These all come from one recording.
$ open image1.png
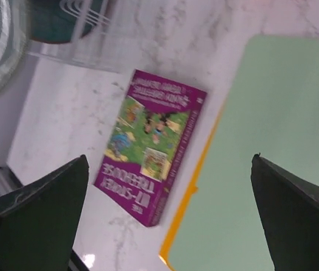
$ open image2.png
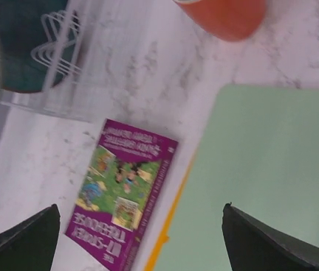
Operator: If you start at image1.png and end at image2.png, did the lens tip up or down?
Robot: up
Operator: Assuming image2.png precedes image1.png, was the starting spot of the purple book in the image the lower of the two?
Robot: yes
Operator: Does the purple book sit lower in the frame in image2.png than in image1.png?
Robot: yes
